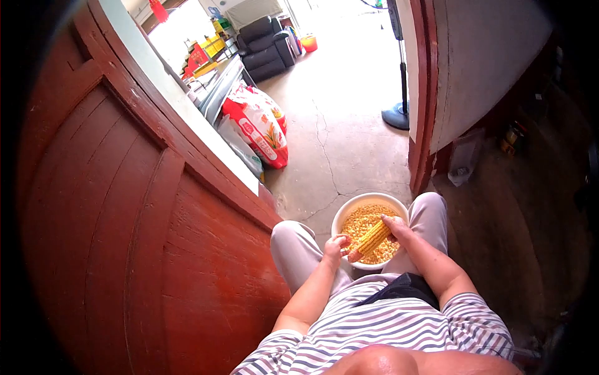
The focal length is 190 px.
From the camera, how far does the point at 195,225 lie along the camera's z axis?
0.435 meters

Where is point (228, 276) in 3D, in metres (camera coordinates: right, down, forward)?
(-0.238, 0.262, 0.487)

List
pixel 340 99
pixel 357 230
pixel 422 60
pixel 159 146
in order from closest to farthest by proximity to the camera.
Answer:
pixel 159 146, pixel 422 60, pixel 357 230, pixel 340 99

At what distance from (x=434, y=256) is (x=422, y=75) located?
0.534m

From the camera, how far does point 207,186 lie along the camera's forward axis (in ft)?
1.700

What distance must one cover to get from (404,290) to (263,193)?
90.4 cm

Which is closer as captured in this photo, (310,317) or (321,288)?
(310,317)

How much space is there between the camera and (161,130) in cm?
37.0

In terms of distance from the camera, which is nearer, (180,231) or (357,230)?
(180,231)

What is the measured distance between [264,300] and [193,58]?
2.912m

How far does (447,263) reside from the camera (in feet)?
1.067

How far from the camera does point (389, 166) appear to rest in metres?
1.128

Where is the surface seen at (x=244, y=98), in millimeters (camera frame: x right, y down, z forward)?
(-394, -541, 1030)

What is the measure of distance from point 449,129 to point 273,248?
2.481 feet

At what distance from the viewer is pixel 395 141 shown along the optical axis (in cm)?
120.4

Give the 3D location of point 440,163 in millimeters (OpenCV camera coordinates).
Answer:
(598, -113, 725)

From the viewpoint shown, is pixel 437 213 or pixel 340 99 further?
pixel 340 99

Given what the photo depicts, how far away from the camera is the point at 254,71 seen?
2.526m

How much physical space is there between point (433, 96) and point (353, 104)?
120.0 cm

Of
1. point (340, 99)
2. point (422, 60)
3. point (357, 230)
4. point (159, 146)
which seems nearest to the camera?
point (159, 146)

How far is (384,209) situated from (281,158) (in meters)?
0.857

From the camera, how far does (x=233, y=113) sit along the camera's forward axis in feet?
3.195

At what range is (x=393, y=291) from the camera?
34.3 centimetres
